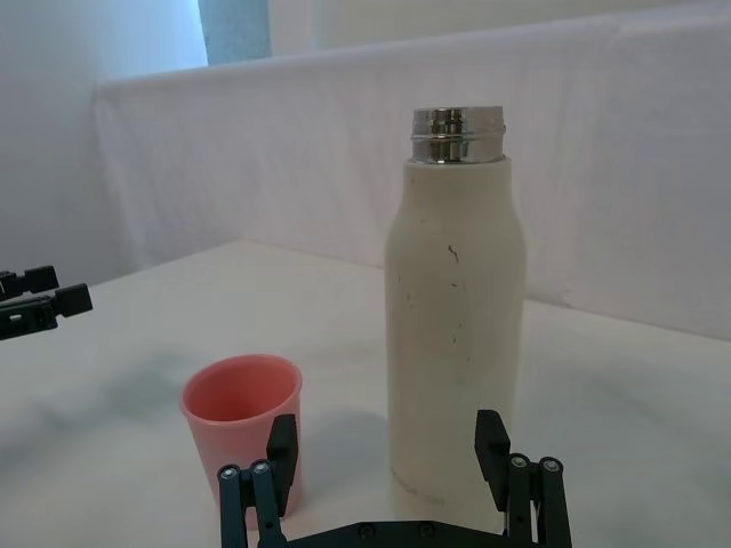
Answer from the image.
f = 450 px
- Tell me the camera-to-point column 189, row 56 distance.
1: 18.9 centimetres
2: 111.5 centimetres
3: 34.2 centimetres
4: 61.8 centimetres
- 2
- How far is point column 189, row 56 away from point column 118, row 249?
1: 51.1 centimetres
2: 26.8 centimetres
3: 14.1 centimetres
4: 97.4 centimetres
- 1
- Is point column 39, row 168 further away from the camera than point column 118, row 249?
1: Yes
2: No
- 2
